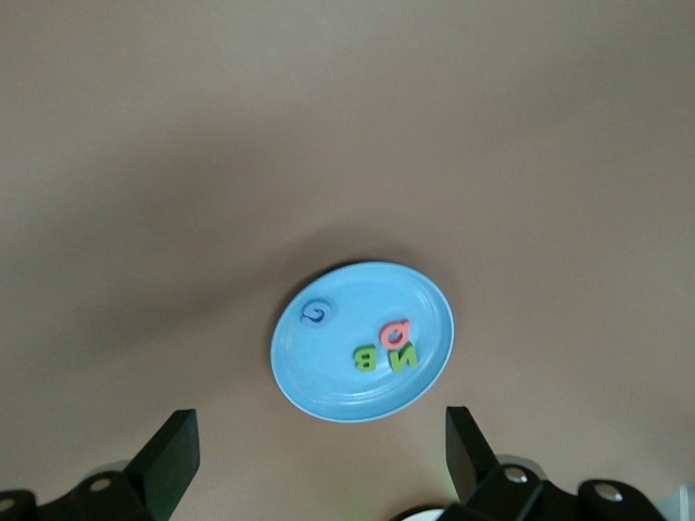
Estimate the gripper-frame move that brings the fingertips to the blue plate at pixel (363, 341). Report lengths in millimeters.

right: 28, down: 62, forward: 296

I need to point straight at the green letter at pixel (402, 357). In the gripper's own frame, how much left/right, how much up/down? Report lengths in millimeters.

right: 73, down: 84

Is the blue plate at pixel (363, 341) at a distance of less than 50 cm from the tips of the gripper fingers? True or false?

true

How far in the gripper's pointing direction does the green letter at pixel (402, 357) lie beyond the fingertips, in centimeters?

30.4

